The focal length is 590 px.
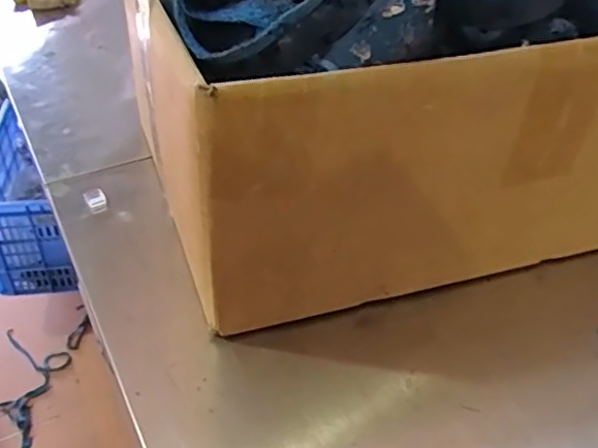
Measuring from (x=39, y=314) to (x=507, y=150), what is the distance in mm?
1415

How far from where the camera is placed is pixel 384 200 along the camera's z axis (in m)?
0.406

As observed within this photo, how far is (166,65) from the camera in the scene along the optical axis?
1.504ft

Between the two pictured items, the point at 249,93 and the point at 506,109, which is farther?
the point at 506,109

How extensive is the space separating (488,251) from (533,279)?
5.9 cm

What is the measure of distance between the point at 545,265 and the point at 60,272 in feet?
3.700

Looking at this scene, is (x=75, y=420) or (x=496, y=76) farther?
(x=75, y=420)

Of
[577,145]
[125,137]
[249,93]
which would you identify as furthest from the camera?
[125,137]

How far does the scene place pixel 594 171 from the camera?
46.0cm

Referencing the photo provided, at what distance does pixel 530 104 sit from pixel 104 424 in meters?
1.172

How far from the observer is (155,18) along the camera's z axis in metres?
0.416

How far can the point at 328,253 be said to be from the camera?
1.379ft

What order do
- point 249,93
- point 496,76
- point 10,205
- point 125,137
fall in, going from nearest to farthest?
point 249,93
point 496,76
point 125,137
point 10,205

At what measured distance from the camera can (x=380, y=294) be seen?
1.538 ft

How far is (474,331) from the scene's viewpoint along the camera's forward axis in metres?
0.462

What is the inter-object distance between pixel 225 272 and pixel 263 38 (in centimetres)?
15.1

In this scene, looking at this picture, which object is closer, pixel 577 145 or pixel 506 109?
pixel 506 109

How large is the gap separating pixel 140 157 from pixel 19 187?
3.277 feet

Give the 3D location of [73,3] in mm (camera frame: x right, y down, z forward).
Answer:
(-394, -386, 1005)

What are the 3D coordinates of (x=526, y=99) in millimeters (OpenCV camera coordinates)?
(141, -78, 389)

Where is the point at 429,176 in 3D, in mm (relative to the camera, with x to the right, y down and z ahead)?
(85, -32, 405)

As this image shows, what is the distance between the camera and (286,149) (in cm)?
34.2

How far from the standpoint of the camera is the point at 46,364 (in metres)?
1.422
